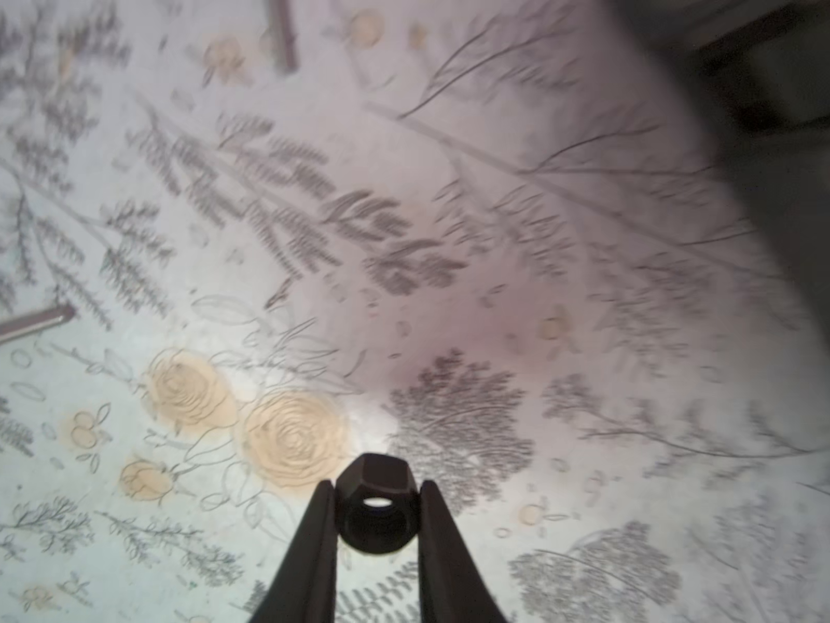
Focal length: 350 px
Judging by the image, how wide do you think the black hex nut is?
about 2.0 cm
